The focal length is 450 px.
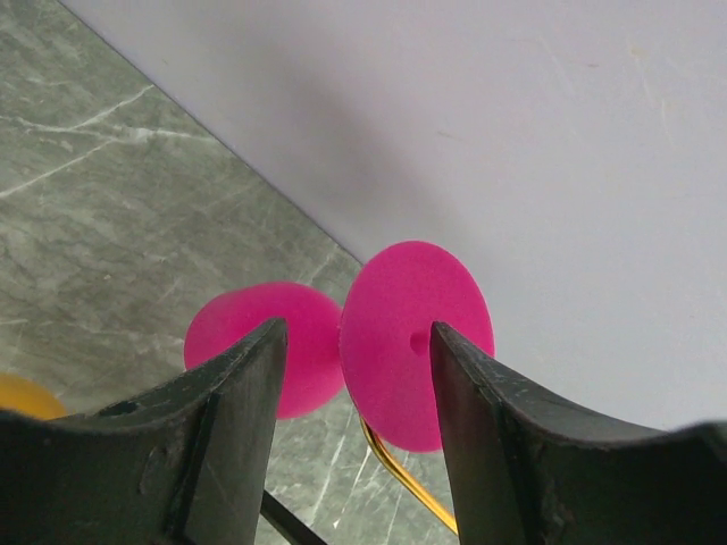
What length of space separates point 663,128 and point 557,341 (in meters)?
0.278

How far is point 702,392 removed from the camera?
39.1 centimetres

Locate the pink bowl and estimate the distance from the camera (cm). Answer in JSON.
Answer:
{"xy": [311, 352], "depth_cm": 20.7}

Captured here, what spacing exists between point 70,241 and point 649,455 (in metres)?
0.389

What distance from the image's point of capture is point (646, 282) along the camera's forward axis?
1.002ft

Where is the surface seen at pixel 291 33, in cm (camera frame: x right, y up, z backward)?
(-4.3, 14.7, -26.9)

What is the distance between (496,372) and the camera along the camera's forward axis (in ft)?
0.330

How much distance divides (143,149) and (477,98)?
0.278 meters

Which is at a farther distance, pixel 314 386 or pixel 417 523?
pixel 417 523

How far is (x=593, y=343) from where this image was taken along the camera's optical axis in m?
0.414

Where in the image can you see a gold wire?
[409, 487]

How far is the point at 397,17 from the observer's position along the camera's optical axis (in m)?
0.227

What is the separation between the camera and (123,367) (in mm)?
352

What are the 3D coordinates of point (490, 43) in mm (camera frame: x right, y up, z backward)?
(62, 113, -215)

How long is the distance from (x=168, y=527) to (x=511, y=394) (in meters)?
0.064

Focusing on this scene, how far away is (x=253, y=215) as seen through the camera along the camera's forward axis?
42.6 cm

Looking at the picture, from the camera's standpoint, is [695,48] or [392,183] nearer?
[695,48]

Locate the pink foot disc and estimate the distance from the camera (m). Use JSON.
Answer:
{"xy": [415, 341], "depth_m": 0.160}

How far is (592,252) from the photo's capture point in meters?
0.307

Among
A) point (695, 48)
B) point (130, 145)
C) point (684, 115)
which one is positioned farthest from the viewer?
point (130, 145)
